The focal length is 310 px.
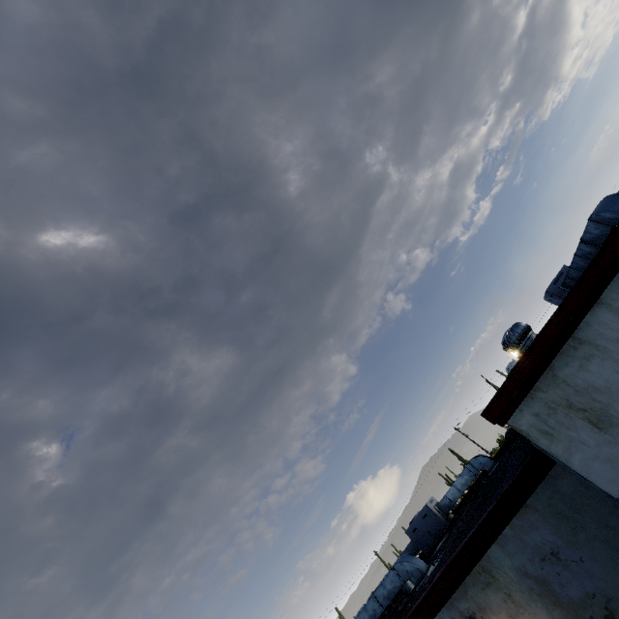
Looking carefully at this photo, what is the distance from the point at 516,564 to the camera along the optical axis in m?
4.62

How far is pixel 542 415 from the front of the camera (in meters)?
3.56

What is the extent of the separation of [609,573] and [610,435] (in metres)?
2.49

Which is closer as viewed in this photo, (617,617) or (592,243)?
(617,617)

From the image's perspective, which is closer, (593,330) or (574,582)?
(593,330)

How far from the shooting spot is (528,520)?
4.64 m

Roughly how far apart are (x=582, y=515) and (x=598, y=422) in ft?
7.00

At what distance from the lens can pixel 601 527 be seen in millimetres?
4219

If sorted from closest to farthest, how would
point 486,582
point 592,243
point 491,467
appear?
1. point 486,582
2. point 592,243
3. point 491,467

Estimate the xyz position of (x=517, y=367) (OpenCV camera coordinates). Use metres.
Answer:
(2.49, 0.69, 3.70)

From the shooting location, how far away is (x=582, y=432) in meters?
3.34

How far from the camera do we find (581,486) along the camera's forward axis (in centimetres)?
440

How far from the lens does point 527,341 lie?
5609 mm

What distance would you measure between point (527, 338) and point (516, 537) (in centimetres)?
318

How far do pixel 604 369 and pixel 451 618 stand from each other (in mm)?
4640

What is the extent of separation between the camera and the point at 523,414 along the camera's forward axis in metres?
3.65

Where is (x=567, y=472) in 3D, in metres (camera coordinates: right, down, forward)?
(3.76, 2.38, 4.52)

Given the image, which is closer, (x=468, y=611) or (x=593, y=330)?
(x=593, y=330)

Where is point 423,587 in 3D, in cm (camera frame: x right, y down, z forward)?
(271, 663, 738)

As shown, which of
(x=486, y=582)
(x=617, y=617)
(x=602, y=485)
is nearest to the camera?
(x=602, y=485)

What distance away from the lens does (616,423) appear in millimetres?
3217

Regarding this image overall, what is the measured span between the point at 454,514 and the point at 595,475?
11128 mm

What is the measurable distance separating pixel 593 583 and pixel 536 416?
2779 mm
